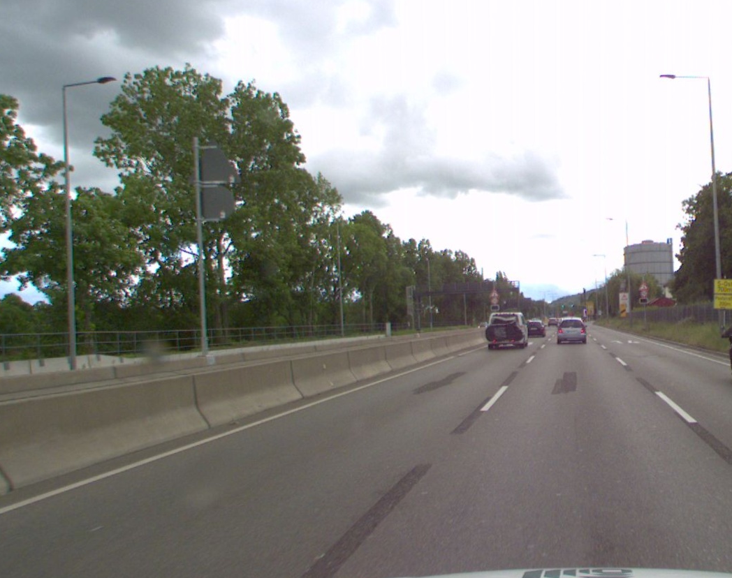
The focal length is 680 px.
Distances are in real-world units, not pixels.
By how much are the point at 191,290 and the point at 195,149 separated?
40.6m

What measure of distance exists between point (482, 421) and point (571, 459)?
10.4ft

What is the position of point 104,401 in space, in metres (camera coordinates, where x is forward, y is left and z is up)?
(9.15, 2.85, -1.32)

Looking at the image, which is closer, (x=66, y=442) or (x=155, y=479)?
(x=155, y=479)

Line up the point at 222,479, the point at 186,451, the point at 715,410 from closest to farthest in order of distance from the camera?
the point at 222,479 < the point at 186,451 < the point at 715,410

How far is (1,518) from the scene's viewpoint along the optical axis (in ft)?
21.2

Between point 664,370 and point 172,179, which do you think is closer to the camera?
point 664,370

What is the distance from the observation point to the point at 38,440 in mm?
8145

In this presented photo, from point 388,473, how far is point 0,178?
3099 centimetres

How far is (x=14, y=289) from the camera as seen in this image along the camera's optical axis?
4026 cm

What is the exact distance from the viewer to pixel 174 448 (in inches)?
368

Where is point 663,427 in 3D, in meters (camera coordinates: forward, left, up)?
(8.27, -3.91, -1.83)

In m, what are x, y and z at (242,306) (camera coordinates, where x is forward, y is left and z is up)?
(63.67, 9.53, -1.53)

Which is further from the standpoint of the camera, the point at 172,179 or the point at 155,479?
the point at 172,179

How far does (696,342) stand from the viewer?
91.0ft

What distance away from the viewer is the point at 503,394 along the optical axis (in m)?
13.2

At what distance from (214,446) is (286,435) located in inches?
36.9

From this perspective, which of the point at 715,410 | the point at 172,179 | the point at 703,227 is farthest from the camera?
the point at 703,227

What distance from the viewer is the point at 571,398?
12.0m

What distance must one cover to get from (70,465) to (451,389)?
8273mm

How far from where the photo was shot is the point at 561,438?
8010mm

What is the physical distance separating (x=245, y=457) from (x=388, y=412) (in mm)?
3600

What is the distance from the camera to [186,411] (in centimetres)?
1062
